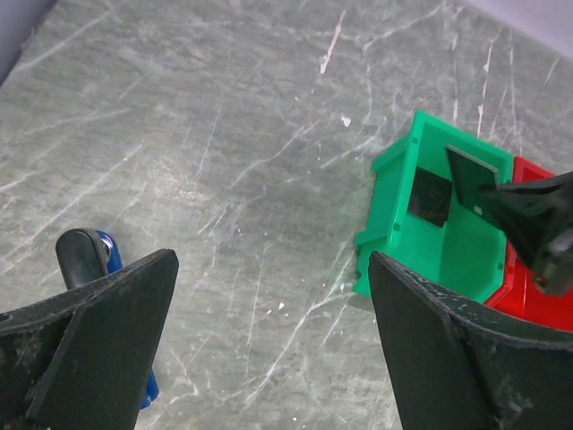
What depth would a depth sensor at the camera report for the spot at (127, 117) in inches? Roughly is fine. Just the number.
Answer: 13
Which sits further from the lens, the spot at (202, 253) or the spot at (366, 88)?
Answer: spot at (366, 88)
what is distance of the spot at (184, 324) to the camera
(in inches) Roughly is fine. Just the number.
Answer: 12
What is the depth value of the spot at (334, 283) in inches? Roughly is fine. Just the number.
Answer: 14
Estimate, in the real 3D scene, the distance from the spot at (366, 88) to the spot at (184, 324). (in inches) Roughly is fine. Just the number.
Answer: 13
Distance from the spot at (334, 283) to the spot at (127, 117) in inches? Roughly is fine. Just the number.
Answer: 10
Find the depth of the spot at (160, 97). (in inches) Roughly is fine. Just the number.
Answer: 14
